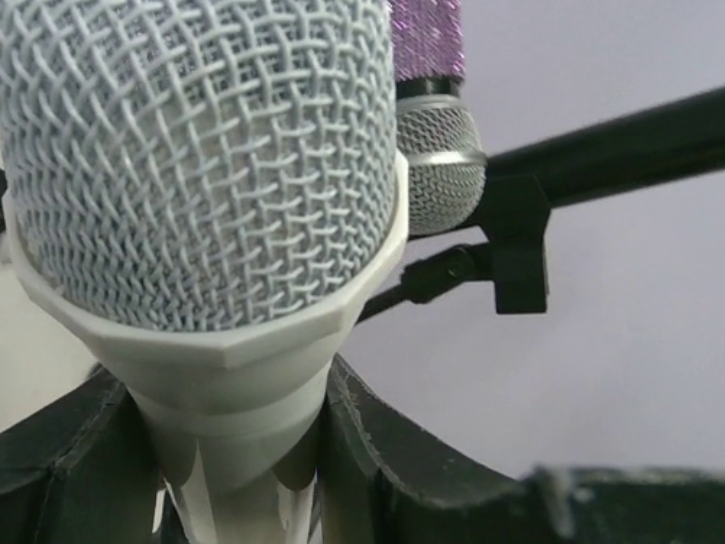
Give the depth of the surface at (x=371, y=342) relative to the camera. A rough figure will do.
Estimated at 64 cm.
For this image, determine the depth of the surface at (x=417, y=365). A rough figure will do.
That's 64 cm.
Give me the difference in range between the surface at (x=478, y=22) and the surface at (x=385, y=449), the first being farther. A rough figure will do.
by 44 cm
